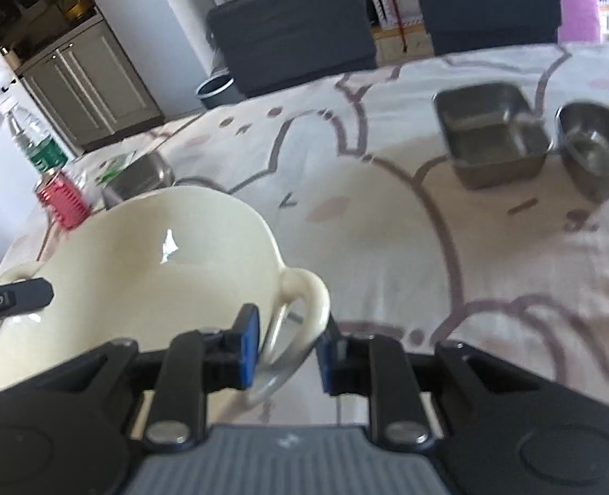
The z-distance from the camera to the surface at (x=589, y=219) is 30.7 centimeters.
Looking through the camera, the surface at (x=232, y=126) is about 62.3 centimeters away.
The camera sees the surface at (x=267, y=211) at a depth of 46.0 centimeters.
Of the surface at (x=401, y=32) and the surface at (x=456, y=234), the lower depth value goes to the surface at (x=456, y=234).
